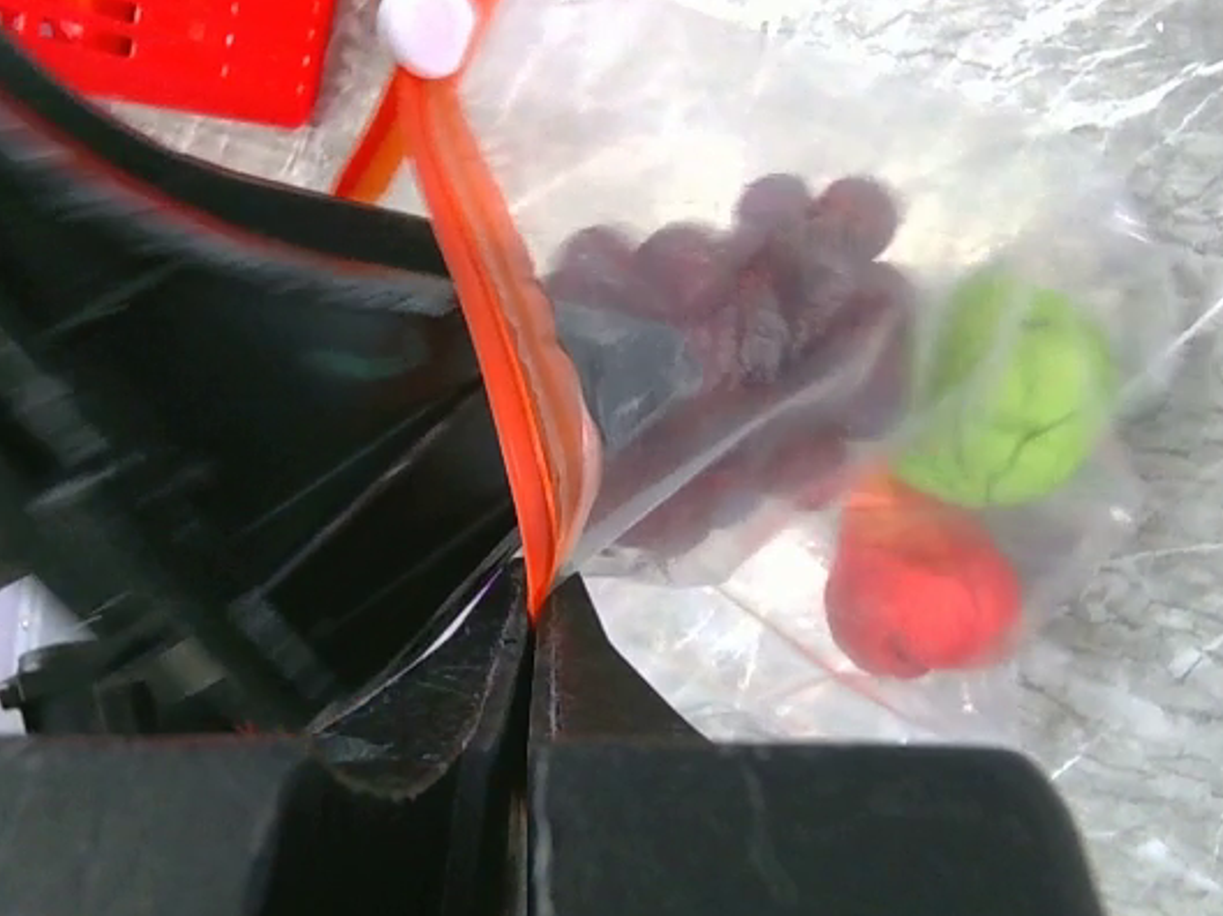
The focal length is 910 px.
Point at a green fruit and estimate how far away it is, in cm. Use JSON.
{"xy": [1046, 394], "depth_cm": 28.8}
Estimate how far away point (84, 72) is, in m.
0.398
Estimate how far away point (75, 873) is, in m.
0.031
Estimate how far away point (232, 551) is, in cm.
12.0
